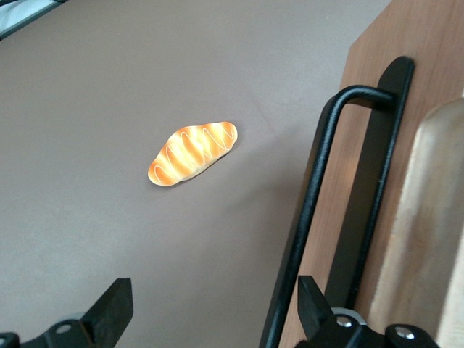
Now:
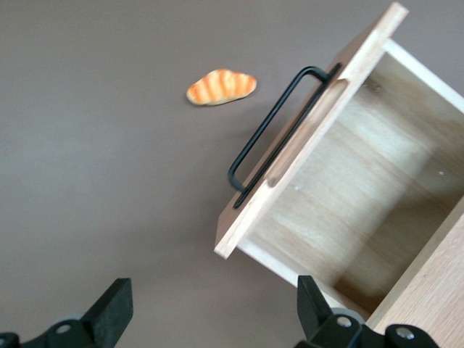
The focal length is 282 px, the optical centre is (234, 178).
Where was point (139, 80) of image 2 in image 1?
[81, 182]
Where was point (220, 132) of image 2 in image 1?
[213, 209]
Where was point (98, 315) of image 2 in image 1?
on the gripper
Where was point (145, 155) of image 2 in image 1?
hidden
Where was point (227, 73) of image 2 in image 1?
[192, 131]
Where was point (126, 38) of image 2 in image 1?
[44, 133]
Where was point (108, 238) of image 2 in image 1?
out of view
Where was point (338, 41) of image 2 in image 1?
[323, 32]
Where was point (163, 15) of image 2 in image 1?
[83, 87]
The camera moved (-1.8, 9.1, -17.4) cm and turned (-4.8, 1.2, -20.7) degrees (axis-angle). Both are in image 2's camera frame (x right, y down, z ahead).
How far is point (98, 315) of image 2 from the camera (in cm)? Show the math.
In image 1: it moves with the camera, so can't triangulate
Depth by eye ≈ 11.2 cm
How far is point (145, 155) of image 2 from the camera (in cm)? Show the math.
In image 1: hidden, so can't triangulate
Depth by eye ≈ 57.4 cm
